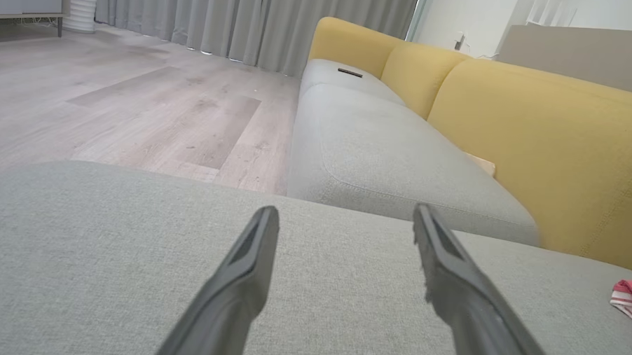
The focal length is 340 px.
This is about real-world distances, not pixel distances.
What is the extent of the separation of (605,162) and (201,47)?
3.666 metres

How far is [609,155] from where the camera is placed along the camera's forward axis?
674 millimetres

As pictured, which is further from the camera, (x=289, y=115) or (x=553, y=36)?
(x=289, y=115)

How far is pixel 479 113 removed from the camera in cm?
123.1

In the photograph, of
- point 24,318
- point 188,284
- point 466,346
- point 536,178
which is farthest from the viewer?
point 536,178

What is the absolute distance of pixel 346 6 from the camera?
3.488 metres

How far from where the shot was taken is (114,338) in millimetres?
227

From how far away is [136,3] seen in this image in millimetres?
3451

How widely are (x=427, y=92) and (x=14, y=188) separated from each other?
67.99 inches

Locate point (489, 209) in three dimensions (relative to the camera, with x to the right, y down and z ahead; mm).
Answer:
(384, 70, 727)

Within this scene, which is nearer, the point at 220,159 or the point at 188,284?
the point at 188,284

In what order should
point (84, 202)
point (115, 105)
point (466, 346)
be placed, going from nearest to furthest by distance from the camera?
1. point (466, 346)
2. point (84, 202)
3. point (115, 105)

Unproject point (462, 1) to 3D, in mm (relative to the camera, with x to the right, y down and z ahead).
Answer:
(1051, -1277, 2395)

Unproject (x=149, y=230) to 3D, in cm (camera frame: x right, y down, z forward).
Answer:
(-15.9, 5.1, 33.8)

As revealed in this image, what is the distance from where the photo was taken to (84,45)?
98.67 inches

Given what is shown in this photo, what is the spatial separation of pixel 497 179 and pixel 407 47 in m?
1.657

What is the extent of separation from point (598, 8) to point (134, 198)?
2.058 metres

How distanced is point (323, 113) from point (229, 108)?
3.673ft

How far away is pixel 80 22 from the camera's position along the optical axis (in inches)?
110.50

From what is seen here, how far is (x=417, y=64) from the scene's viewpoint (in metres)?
2.018

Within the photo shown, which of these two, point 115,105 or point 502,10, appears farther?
point 502,10

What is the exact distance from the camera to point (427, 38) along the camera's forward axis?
2957 mm

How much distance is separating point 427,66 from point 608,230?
1413 mm
